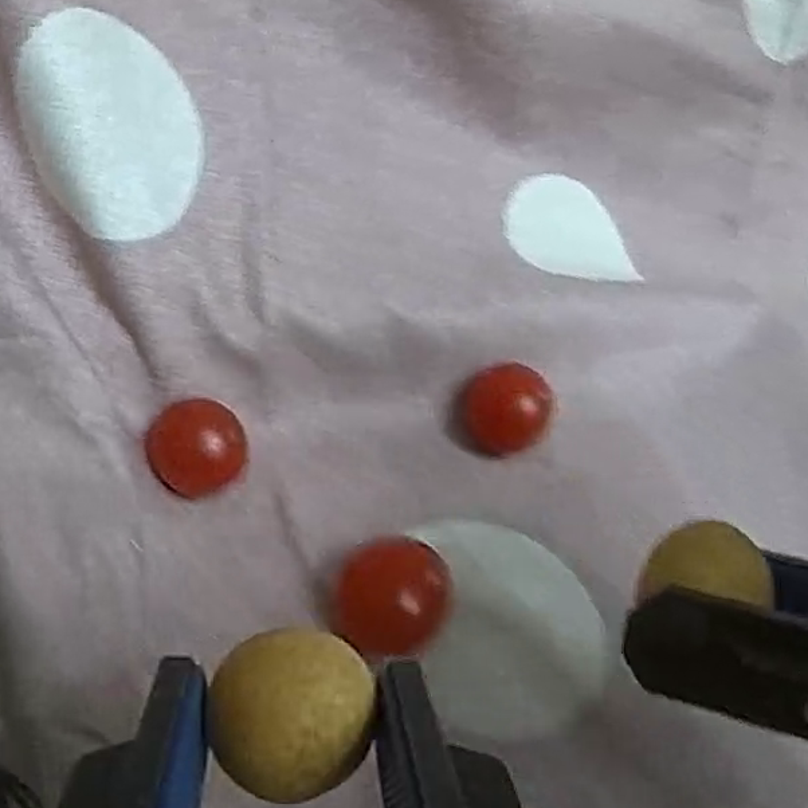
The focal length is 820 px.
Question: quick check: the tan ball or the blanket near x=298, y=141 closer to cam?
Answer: I'd say the tan ball.

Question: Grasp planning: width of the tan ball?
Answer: roughly 23 millimetres

